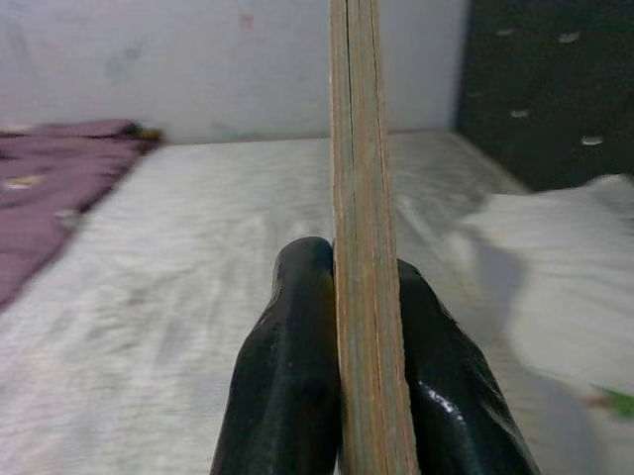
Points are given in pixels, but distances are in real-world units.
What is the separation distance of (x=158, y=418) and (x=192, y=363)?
89 millimetres

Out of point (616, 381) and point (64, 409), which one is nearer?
point (616, 381)

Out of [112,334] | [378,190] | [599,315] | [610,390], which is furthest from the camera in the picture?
[112,334]

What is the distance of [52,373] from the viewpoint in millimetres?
572

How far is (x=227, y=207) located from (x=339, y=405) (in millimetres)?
977

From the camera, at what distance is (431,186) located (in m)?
1.067

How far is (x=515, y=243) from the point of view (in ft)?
1.933

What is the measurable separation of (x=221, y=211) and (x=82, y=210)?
349 mm

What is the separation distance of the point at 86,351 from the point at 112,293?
0.143 meters

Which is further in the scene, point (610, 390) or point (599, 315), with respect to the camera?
point (599, 315)

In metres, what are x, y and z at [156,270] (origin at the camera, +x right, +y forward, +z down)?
(-0.319, 0.785, 0.064)

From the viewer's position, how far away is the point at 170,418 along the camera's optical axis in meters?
0.504

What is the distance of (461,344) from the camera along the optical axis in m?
0.067

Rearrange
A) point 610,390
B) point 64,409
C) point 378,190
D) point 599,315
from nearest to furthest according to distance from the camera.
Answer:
point 378,190 → point 610,390 → point 599,315 → point 64,409

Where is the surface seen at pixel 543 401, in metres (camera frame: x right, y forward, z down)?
(0.249, 0.447, 0.183)

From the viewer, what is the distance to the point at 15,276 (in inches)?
29.77

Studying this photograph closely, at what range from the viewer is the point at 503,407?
61 mm

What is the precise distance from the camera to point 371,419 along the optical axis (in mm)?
60

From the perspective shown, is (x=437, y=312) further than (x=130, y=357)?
No

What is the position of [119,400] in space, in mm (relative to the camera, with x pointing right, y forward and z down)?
(-265, 530, 215)

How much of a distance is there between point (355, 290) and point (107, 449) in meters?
0.538

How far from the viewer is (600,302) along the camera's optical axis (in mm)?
446
